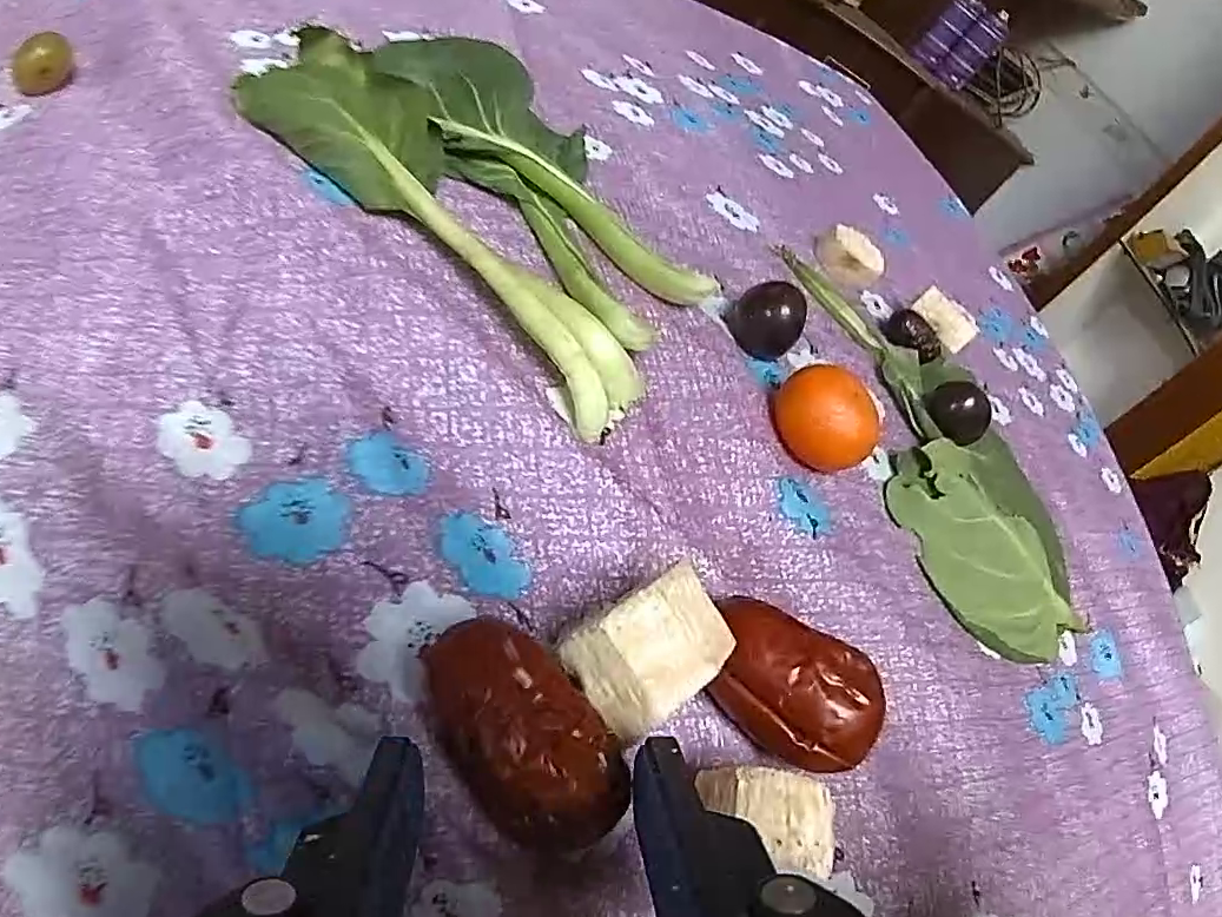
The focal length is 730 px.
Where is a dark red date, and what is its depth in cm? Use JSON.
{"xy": [521, 732], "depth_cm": 12.0}
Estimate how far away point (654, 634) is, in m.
0.129
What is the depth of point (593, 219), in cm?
21.3
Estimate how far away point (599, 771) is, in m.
0.120
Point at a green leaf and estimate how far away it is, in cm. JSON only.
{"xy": [986, 541], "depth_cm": 22.6}
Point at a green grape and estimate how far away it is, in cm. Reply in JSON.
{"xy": [44, 60], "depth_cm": 15.8}
